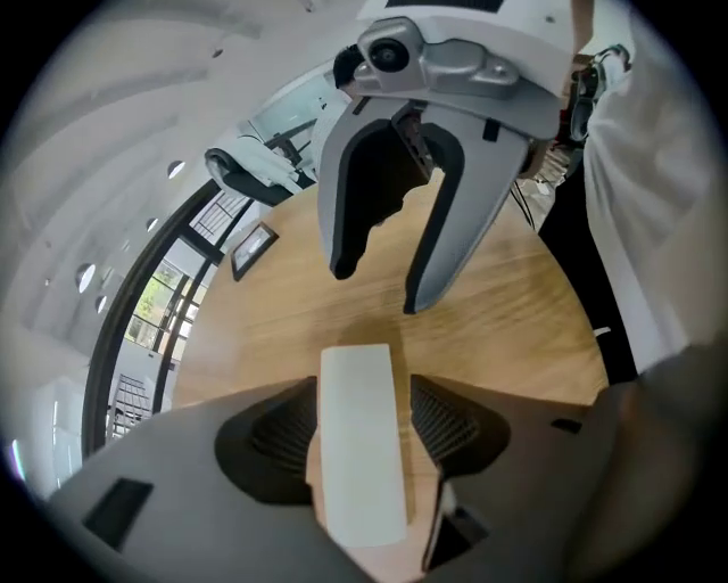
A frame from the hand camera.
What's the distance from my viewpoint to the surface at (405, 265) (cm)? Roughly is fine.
Roughly 20 centimetres from the viewpoint.
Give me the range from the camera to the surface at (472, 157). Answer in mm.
About 69 millimetres.
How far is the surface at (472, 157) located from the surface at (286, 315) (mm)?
The distance is about 269 millimetres.
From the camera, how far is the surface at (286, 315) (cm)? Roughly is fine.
I'd say 24 centimetres.
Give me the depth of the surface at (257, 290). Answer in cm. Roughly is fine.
Depth: 31 centimetres.
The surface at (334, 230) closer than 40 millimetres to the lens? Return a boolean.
false
